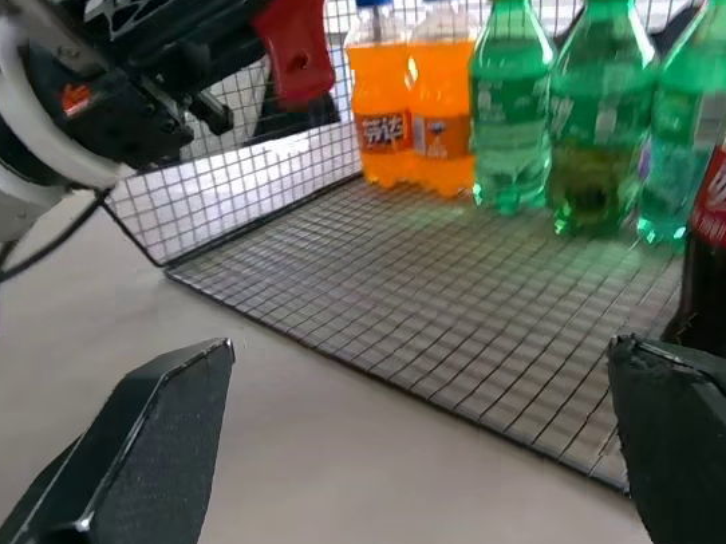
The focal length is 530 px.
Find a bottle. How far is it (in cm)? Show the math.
Position in the image: (606, 70)
Edge pixels: (550, 108), (649, 110)
Size in pixels = √((649 − 550)² + (110 − 108)²) = 99 px
Real size ≈ 5.6 cm
Depth = focal length × real size / size in pixels = 530 × 5.6 / 99 = 30.0 cm
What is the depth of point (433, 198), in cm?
44.7
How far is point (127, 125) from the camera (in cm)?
20.5
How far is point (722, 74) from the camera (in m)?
0.269
